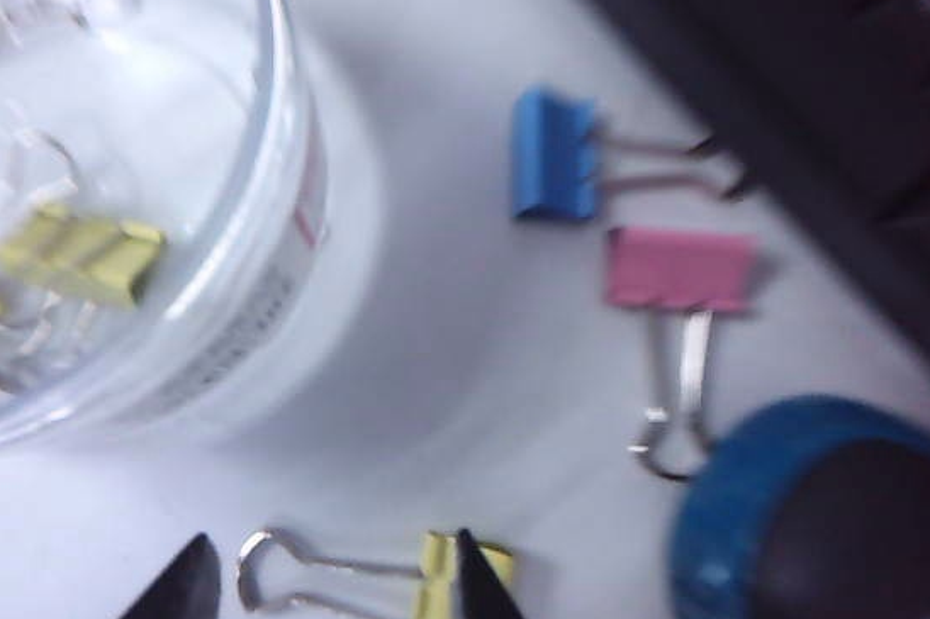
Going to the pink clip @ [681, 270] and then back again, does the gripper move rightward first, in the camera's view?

yes

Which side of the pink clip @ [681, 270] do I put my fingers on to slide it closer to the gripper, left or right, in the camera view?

right

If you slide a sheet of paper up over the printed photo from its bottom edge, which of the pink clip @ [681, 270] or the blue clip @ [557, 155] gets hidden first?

the pink clip

